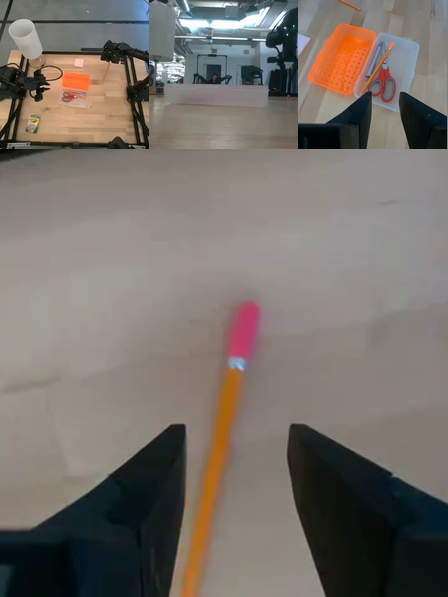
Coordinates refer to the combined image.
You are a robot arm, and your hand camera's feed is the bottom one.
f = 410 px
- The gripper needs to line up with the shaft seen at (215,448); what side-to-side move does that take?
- In the left-right direction, the shaft seen at (215,448) is displaced from the claw by 0.6 cm left.
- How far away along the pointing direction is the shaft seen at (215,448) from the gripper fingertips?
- The fingertips would come level with the shaft seen at (215,448) after a forward move of 7.4 cm.
